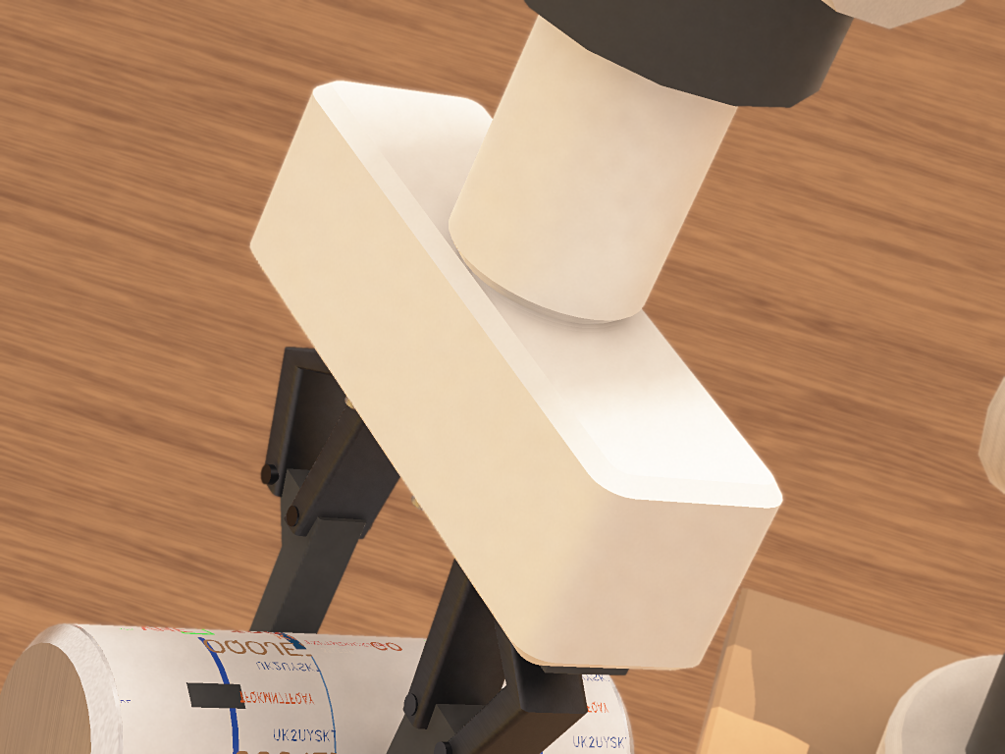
- camera distance the spot at pixel x=824, y=168 minus the spot at pixel x=91, y=458: 0.40 m
- camera depth of the spot at pixel x=100, y=600: 2.03 m
- the spot at pixel x=899, y=739 distance from viewpoint: 1.11 m
- depth of the spot at pixel x=444, y=554: 2.12 m
- the spot at pixel x=100, y=600 to the spot at pixel x=375, y=294 dist: 1.30 m
- the spot at pixel x=30, y=461 z-depth: 2.11 m
